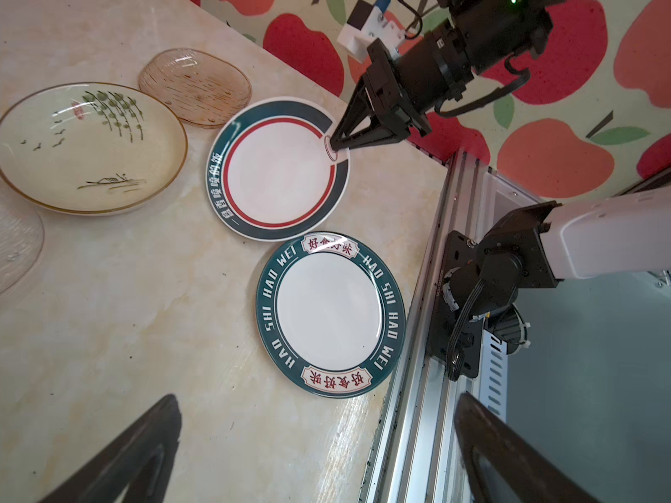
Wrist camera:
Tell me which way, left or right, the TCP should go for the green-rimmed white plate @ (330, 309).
Looks like right.
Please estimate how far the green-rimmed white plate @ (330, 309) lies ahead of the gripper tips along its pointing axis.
20.5 cm ahead.
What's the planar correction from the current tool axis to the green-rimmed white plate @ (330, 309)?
The gripper should go 1.9 cm to the right and 12.5 cm down.
